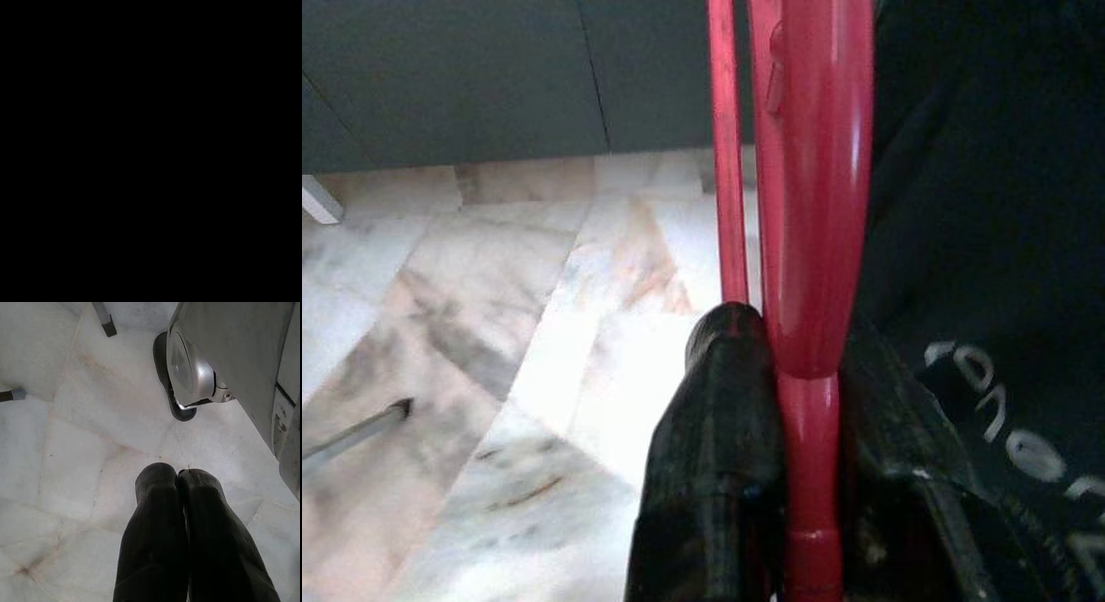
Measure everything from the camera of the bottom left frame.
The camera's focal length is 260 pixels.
Looking at this photo, what's the depth of the marble floor at 46,459?
Answer:
632 mm
I'd like the distance from the camera to the point at 52,436.
Answer:
613 mm
Is the point at 43,566 or the point at 203,394 the nearer one?
Answer:
The point at 203,394
quick q: the point at 227,484 under 400 mm from the cam? Yes or no?
Answer:
No
Let me know the depth of the point at 166,431.
Answer:
611 mm
The point at 25,323 vs the point at 23,547: is the first one nearer the camera? Yes or no?
Answer:
Yes
